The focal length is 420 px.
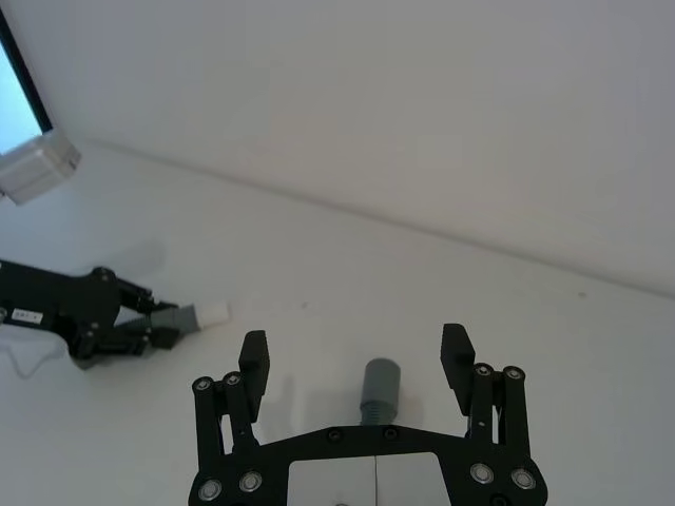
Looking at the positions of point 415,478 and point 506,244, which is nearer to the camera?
point 415,478

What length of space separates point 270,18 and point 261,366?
1.326 ft

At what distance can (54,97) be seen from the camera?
26.77 inches

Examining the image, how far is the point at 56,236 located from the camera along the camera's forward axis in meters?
0.51

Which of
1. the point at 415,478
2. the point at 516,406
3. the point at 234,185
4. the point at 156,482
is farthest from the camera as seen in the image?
the point at 234,185

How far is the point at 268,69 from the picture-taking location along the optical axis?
474mm

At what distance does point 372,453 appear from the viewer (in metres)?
0.11

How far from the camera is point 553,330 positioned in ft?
1.27

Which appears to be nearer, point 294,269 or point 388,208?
point 294,269

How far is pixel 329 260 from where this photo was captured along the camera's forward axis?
1.524ft

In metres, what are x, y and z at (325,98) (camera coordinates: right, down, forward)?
(-0.016, -0.175, 0.468)

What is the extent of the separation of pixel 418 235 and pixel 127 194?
0.41 meters

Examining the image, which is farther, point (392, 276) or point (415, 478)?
point (392, 276)

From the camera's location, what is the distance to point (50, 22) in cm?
57.2

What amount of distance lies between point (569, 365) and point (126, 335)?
37.2cm

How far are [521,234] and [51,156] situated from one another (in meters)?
0.45

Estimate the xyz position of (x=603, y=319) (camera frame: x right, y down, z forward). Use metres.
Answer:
(0.257, 0.065, 0.400)

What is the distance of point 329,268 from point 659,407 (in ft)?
1.03

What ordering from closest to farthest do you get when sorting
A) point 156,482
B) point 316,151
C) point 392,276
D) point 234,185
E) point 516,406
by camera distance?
point 516,406 < point 156,482 < point 392,276 < point 316,151 < point 234,185

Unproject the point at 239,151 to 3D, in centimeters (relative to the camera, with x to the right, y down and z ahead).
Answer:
(-13.9, -14.2, 57.7)

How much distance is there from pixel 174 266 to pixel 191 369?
0.15 metres

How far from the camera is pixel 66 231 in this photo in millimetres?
516

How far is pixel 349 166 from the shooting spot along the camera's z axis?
0.52 meters
